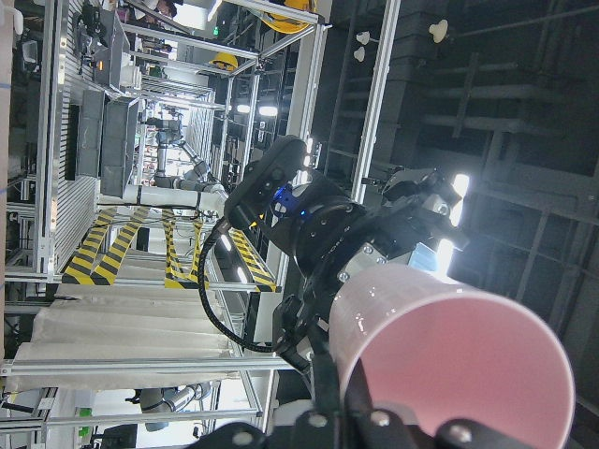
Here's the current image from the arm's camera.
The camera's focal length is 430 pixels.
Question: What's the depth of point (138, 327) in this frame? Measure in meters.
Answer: Approximately 2.688 metres

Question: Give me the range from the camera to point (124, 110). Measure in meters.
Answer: Approximately 1.811 metres

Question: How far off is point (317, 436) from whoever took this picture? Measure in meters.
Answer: Approximately 0.107 metres

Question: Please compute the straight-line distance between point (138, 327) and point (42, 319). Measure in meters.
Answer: Approximately 0.535 metres

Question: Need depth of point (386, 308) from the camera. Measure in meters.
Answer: Approximately 0.143 metres

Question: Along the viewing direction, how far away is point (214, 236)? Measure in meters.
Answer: Approximately 0.373 metres

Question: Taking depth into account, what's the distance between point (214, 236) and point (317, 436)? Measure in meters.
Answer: Approximately 0.281 metres

